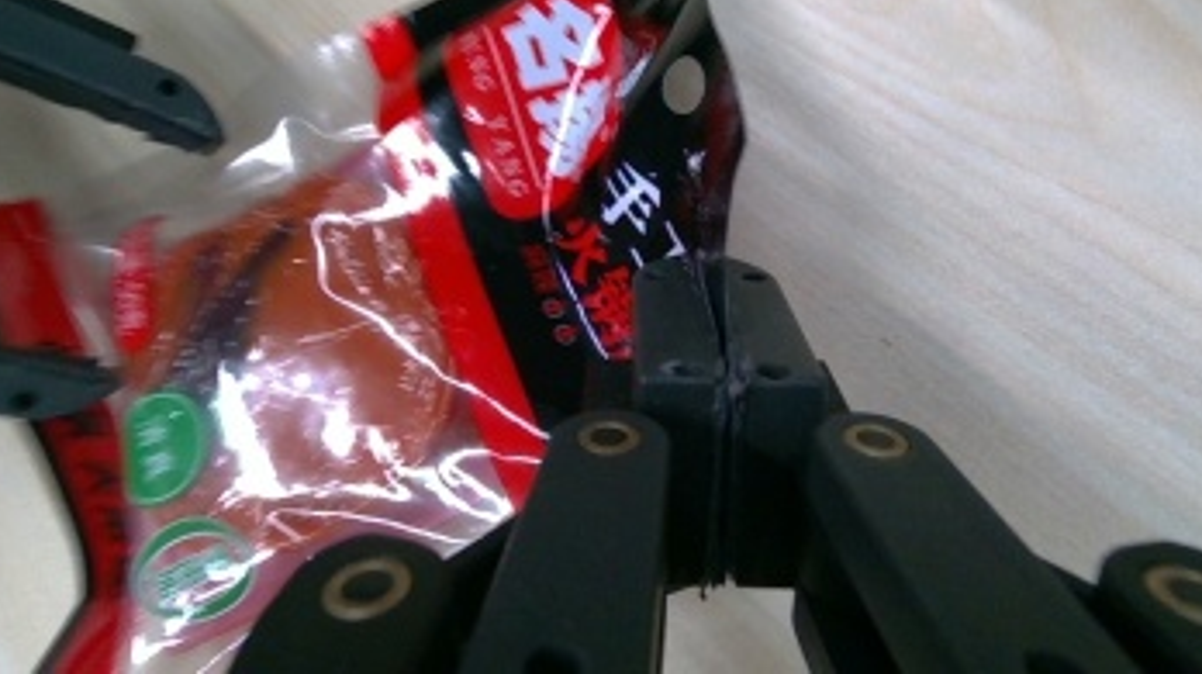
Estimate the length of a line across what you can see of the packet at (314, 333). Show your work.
Actual size ~ 12.8 cm
Edge pixels: (53, 464), (739, 122)
Apparent size = sqrt((739 - 53)**2 + (464 - 122)**2) = 767 px
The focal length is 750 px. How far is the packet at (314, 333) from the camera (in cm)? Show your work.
Distance from the camera = focal length * actual size / apparent size = 750 * 12.8 / 767 = 12.5 cm
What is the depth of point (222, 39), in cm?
16.0
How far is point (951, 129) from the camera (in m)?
0.128
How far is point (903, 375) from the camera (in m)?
0.122
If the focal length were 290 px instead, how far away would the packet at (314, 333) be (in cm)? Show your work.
Distance from the camera = focal length * actual size / apparent size = 290 * 12.8 / 767 = 4.8 cm
